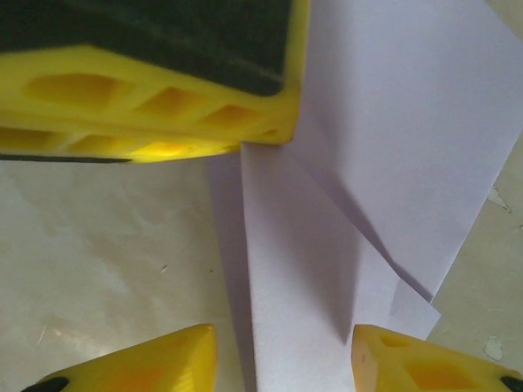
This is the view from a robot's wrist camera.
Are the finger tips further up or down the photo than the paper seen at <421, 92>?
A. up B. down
B
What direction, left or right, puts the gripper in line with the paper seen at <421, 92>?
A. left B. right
B
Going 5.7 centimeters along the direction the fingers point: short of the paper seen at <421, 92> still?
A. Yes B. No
A
